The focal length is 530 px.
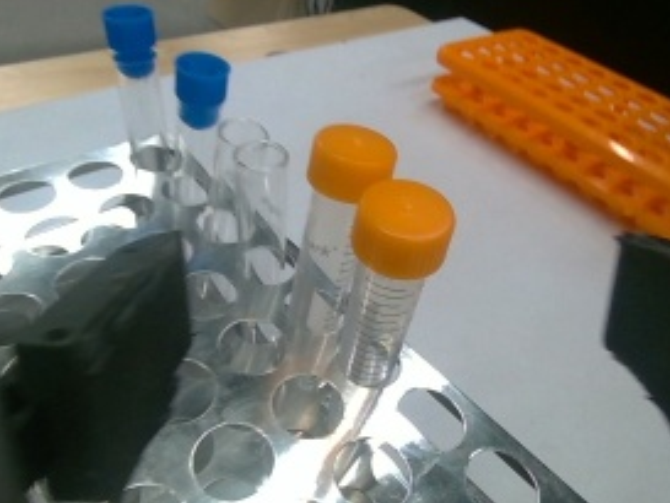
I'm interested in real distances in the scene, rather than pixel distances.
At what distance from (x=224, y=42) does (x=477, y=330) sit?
1.267 ft

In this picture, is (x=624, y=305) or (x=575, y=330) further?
(x=575, y=330)

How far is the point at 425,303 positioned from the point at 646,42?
1.013m

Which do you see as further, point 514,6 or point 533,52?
point 514,6

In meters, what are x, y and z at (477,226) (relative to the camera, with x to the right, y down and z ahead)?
(0.089, -0.015, 0.332)

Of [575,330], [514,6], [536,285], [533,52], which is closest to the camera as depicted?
[575,330]

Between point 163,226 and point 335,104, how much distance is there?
26.9 cm

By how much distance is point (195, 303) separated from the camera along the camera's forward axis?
15.6 centimetres

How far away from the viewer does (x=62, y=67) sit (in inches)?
16.91

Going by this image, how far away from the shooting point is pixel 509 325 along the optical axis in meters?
0.274

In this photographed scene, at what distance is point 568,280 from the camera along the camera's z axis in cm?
30.7

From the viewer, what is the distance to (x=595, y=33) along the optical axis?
3.547 feet

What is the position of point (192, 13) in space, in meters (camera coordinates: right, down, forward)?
(-0.569, -0.953, 2.136)

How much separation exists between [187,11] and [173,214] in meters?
2.251

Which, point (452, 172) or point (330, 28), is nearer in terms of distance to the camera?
point (452, 172)

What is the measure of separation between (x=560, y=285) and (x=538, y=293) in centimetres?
1.8

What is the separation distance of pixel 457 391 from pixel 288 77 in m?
0.351

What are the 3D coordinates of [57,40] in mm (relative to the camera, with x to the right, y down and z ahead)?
(-942, -718, 1817)

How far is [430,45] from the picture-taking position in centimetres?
54.5

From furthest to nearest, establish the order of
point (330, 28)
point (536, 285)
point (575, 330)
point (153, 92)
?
point (330, 28) > point (536, 285) > point (575, 330) > point (153, 92)

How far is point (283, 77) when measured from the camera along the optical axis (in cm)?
43.8

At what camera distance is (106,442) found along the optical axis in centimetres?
6.8

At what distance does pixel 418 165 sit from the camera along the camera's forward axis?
372 mm
